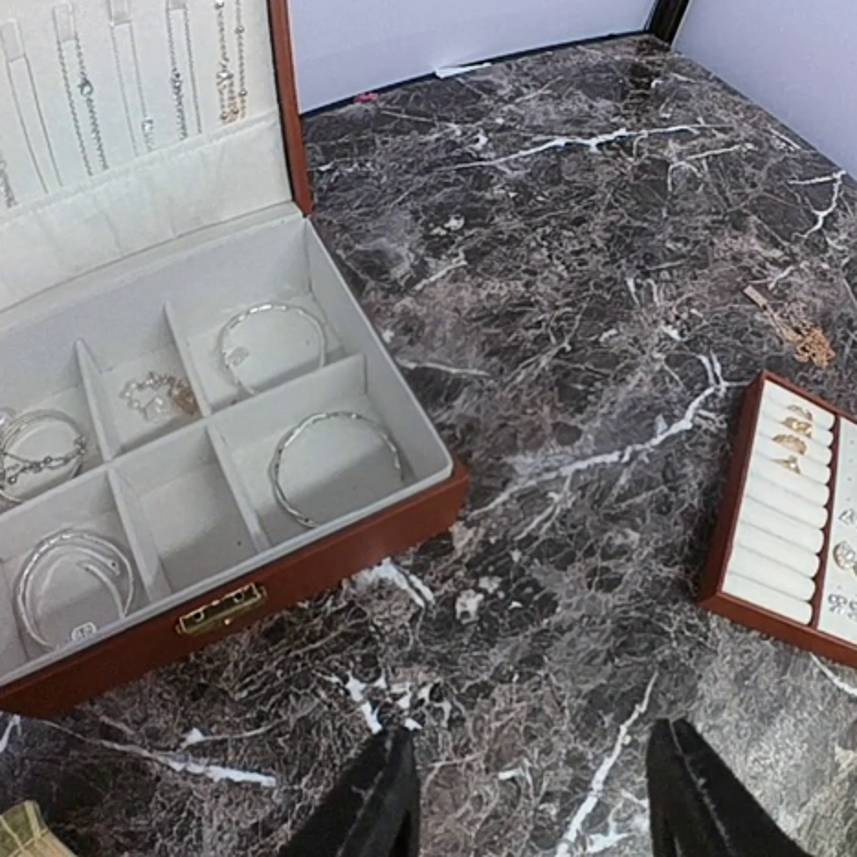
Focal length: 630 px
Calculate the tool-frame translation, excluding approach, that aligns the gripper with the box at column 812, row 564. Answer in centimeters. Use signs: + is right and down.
15.5, 11.2
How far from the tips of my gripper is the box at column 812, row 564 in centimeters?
27.2
